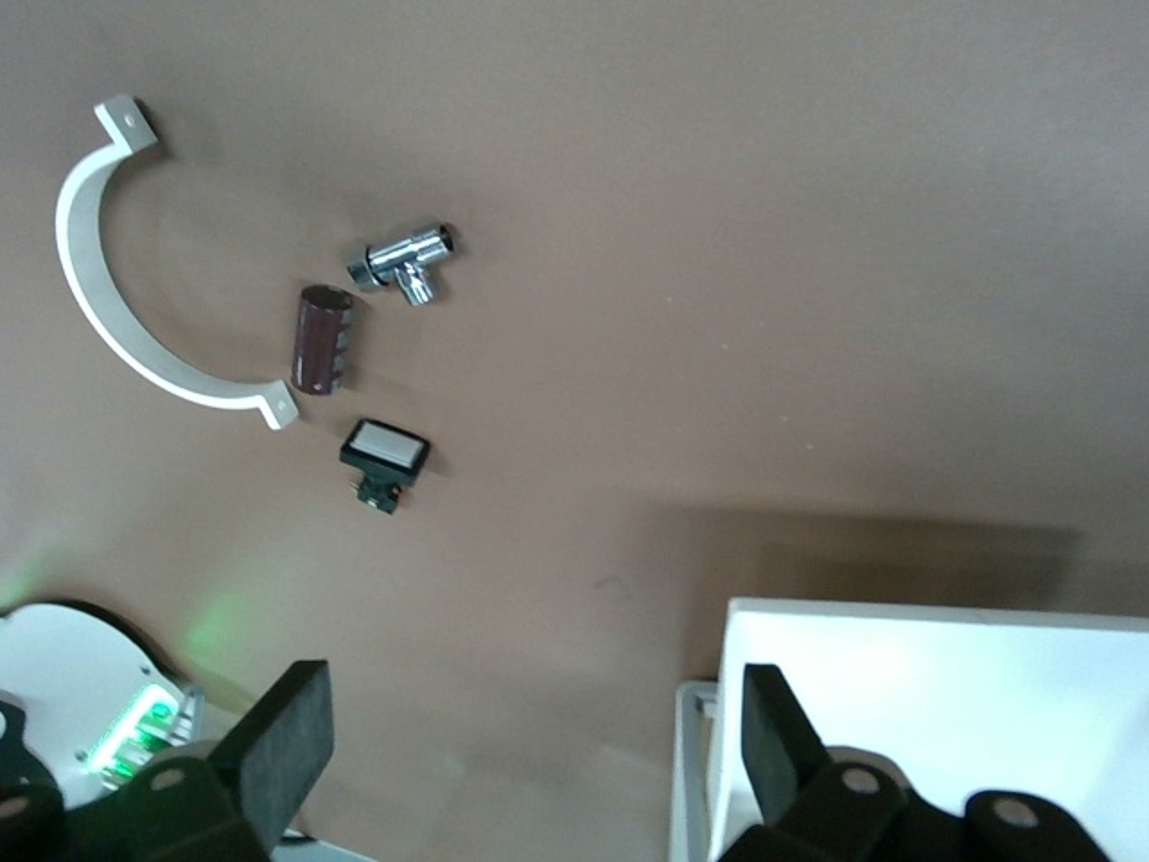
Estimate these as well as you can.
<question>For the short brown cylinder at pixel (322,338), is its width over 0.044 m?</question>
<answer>no</answer>
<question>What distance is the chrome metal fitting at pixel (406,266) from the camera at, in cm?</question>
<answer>38.3 cm</answer>
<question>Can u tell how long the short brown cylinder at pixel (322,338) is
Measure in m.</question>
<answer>0.065 m</answer>
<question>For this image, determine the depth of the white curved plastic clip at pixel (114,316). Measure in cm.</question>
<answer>43.1 cm</answer>
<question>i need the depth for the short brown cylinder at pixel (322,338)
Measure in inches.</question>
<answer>15.9 in</answer>
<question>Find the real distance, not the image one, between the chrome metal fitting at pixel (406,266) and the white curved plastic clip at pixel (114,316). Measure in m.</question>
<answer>0.203 m</answer>
